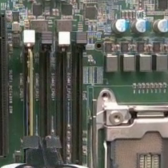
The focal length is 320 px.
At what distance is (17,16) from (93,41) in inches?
2.00

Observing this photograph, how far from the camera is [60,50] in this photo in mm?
193

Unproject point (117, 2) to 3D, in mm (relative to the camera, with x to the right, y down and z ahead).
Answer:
(21, -52, 204)

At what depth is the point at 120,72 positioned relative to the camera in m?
0.21

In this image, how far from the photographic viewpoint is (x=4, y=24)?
184 mm

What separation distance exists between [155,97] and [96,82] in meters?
0.04

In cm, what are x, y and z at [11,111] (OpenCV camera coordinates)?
(-4.7, 1.8, 20.1)

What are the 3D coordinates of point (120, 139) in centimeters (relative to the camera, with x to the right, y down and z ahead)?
(2.2, 3.5, 21.5)

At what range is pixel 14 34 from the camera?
0.636 feet

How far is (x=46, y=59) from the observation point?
0.651 feet

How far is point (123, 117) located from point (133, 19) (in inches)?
2.45

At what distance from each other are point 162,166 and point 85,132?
2.16 inches

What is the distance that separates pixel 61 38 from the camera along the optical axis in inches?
7.12

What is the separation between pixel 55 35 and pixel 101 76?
0.04 m

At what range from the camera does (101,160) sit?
21.6 centimetres

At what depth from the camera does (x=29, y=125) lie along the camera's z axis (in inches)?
7.97

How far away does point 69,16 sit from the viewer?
19.9 centimetres
